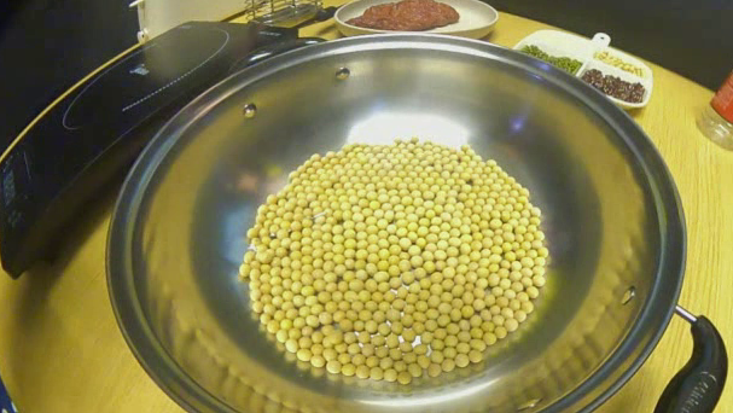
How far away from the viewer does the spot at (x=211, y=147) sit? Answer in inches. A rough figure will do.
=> Somewhere near 8 in.
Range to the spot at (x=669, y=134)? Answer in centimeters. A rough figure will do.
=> Somewhere near 29 cm.
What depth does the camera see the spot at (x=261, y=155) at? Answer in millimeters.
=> I'd estimate 227 mm.
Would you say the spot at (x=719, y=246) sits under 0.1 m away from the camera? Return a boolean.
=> false
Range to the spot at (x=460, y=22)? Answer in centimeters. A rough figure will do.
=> Around 47 cm.
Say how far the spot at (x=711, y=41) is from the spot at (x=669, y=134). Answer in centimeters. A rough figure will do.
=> Just about 23 cm.
